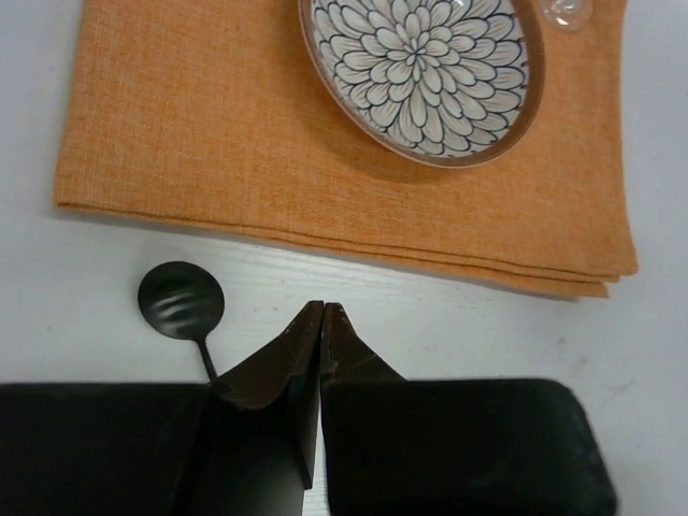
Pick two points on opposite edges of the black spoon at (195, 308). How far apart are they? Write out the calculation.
Actual size ≈ 4.3 cm
Endpoints: (171, 336), (219, 284)
Size in the image = sqrt((219 - 171)^2 + (336 - 284)^2) = 71 px
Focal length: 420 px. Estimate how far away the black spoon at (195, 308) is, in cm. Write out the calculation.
Depth = focal length * actual size / size in the image = 420 * 4.3 / 71 = 25.4 cm
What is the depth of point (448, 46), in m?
0.343
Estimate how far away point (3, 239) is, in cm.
23.8
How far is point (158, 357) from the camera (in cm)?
26.0
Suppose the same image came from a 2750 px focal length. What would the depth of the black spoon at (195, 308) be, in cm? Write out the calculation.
Depth = focal length * actual size / size in the image = 2750 * 4.3 / 71 = 166.5 cm
